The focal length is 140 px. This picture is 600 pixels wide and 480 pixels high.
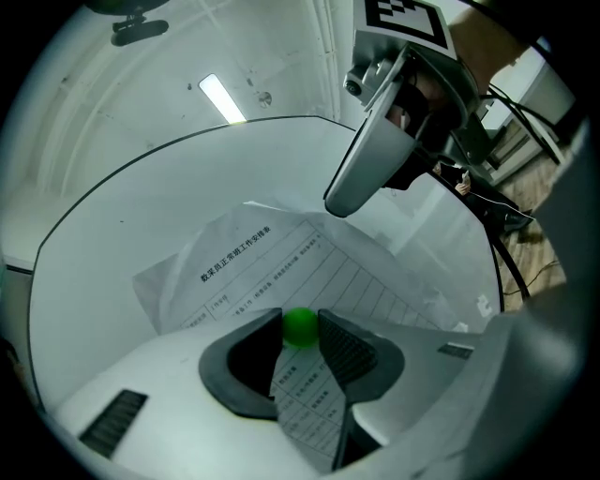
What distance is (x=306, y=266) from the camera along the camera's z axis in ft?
0.413

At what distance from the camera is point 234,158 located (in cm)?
22.3

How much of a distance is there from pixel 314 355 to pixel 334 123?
73.5 centimetres

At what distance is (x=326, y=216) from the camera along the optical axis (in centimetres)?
16.1

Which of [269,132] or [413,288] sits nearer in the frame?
[413,288]

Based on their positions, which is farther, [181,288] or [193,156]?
[193,156]

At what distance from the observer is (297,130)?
35.9 centimetres

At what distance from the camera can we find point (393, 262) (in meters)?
0.143

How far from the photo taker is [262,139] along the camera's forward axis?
0.946 feet

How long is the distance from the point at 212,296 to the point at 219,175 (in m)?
0.178

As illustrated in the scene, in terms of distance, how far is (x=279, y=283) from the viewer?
4.50 inches

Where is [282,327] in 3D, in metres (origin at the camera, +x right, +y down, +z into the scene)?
(-0.013, 0.071, 0.102)

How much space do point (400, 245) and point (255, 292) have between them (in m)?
0.179

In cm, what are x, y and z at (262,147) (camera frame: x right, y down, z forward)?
(-7.8, -19.1, 26.0)

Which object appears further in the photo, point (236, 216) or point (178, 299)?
point (236, 216)

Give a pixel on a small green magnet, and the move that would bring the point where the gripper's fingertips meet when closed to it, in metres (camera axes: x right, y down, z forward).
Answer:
[301, 326], offset (-0.006, 0.016, -0.008)

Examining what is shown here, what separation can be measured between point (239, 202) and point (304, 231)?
87 millimetres

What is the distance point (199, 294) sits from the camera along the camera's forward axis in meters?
0.096
